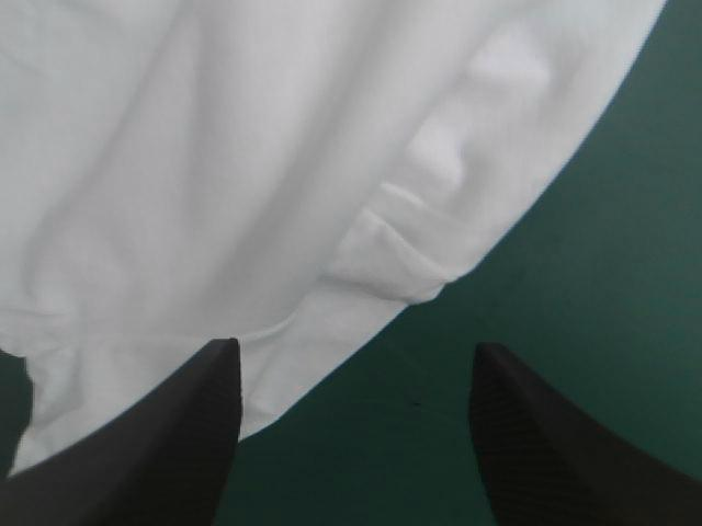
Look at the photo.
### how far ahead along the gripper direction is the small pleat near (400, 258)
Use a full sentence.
The axial distance from the jaws to the small pleat near (400, 258) is 1.7 in.

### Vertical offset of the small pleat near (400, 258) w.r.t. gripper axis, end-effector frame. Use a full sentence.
The gripper's vertical error to the small pleat near (400, 258), expressed in its own frame, is 0.4 in up.

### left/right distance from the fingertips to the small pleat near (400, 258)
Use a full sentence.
The side offset from the fingertips to the small pleat near (400, 258) works out to 0.5 in to the right.

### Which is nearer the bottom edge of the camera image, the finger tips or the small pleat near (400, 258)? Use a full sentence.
The finger tips are closer to the bottom edge than the small pleat near (400, 258).

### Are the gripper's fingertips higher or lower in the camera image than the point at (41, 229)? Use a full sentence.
In the camera image, the gripper's fingertips appear lower than the point at (41, 229).

